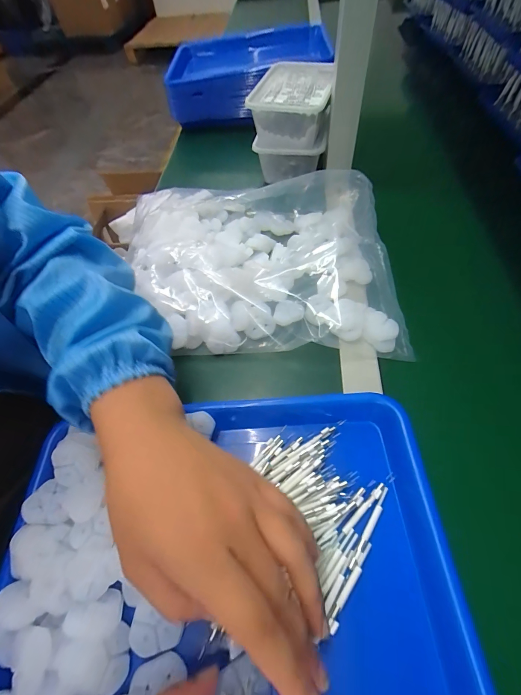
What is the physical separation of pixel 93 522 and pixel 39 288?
0.19 meters

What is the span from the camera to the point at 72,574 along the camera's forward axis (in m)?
0.24

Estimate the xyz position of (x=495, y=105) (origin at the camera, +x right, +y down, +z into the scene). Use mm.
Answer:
(483, -497, 664)

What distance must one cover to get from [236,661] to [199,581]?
105mm

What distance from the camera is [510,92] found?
2.076 feet

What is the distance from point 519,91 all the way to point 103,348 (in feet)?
2.85

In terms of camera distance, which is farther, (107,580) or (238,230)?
(238,230)

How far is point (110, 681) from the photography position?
0.21 meters

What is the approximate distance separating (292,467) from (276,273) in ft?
0.71

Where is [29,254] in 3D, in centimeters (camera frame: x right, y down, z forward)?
(-18.4, -7.4, 25.7)

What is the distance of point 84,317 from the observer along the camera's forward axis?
0.787 ft

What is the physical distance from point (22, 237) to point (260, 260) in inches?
9.58

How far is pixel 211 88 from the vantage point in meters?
0.60

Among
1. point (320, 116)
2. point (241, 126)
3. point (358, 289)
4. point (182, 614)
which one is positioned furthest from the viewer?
point (241, 126)

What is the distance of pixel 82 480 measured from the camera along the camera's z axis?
0.27 meters

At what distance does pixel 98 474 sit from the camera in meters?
0.27

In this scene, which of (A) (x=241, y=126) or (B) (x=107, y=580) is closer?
(B) (x=107, y=580)

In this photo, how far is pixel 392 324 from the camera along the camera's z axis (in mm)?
364

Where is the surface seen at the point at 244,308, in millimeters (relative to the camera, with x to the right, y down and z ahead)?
(-19, -46, 382)

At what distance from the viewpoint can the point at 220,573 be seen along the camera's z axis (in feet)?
0.56

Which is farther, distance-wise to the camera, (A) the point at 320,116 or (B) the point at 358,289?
(A) the point at 320,116

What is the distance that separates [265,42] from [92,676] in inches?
40.93

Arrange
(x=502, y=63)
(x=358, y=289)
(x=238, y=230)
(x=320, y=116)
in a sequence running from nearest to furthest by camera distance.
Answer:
(x=358, y=289) < (x=238, y=230) < (x=320, y=116) < (x=502, y=63)
